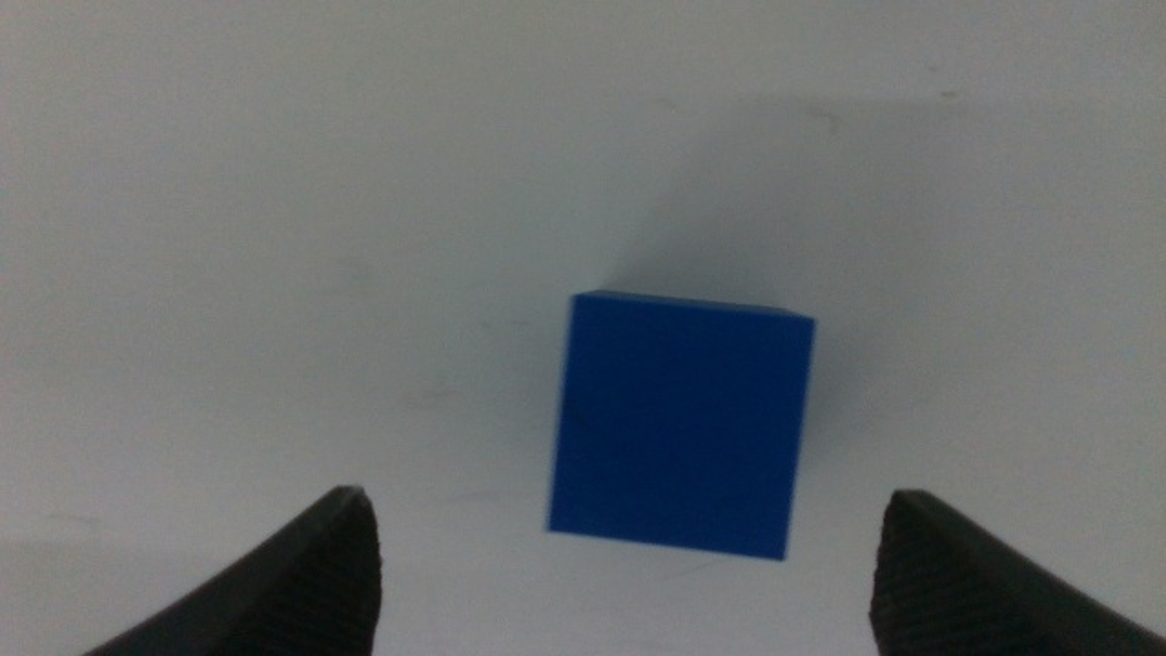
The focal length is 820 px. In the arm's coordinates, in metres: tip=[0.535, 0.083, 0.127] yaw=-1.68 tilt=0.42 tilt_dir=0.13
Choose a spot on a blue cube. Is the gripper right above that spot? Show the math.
Blue cube: pixel (682, 423)
Going straight down, the gripper lands at: (634, 507)
Offset right in the image ~ 0.009 m
Offset up in the image ~ 0.016 m
Image right, in the arm's axes = (cos(yaw), sin(yaw)) = (cos(-1.68), sin(-1.68)) = (-0.109, -0.994)
Image up, in the arm's axes = (-sin(yaw), cos(yaw)) = (0.994, -0.109)
Move = offset right * image right + offset up * image up = 0.009 * (-0.109, -0.994) + 0.016 * (0.994, -0.109) = (0.015, -0.011) m
Target = tip + move = (0.535, 0.083) + (0.015, -0.011) = (0.550, 0.072) m
Distance to move = sqrt(0.015**2 + (-0.011)**2) = 0.019 m
Lined up (within 0.02 m)? 0.019 < 0.02, so yes
